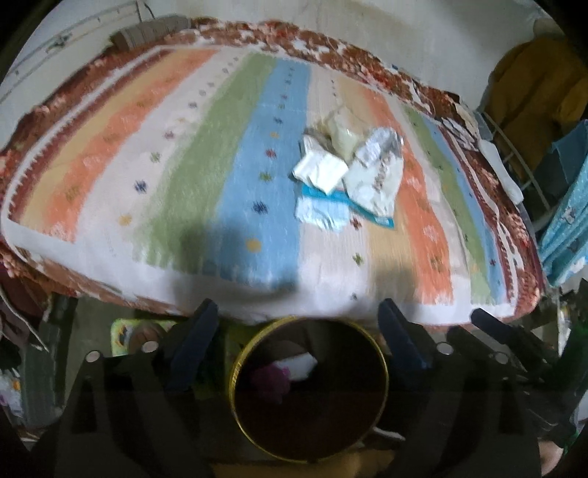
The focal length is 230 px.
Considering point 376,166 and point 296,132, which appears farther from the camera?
point 296,132

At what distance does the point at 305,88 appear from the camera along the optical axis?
53.7 cm

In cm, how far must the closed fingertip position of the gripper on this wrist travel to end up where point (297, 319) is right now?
19.3

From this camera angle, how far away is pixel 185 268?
24.9 centimetres

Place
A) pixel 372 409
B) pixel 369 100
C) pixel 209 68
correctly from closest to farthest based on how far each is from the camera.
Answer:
pixel 372 409
pixel 209 68
pixel 369 100

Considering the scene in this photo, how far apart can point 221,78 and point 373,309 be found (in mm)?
645

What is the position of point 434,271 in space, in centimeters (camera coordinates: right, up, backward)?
(25.3, -5.3, -36.0)

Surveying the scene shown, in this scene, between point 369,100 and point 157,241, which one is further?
point 369,100

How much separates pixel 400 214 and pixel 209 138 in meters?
0.38

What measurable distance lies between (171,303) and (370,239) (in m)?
0.30

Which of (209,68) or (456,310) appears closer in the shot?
(456,310)

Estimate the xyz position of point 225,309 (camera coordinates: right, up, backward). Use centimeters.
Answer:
(-9.3, -8.5, -27.3)

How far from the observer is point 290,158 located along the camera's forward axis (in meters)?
0.38

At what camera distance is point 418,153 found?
55.8cm

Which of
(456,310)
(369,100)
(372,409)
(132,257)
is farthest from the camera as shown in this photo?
(369,100)

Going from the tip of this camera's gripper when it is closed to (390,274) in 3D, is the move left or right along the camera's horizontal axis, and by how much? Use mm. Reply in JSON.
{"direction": "right", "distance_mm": 142}

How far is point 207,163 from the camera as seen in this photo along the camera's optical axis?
32.0 centimetres

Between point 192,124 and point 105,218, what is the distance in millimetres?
236

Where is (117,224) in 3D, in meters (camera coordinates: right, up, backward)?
(-0.247, 0.026, -0.237)

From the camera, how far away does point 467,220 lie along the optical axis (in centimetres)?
47.9

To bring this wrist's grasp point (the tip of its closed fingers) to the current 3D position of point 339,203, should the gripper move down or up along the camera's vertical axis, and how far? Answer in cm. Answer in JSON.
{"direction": "up", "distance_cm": 9.2}

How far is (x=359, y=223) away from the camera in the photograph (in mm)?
342

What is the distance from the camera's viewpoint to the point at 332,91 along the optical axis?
1.902 feet

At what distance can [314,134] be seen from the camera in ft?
1.27

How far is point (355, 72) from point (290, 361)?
3.649ft

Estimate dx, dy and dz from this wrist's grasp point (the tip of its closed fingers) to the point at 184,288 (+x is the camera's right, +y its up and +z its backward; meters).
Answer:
(-0.139, -0.021, -0.120)

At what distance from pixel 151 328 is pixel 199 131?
443mm
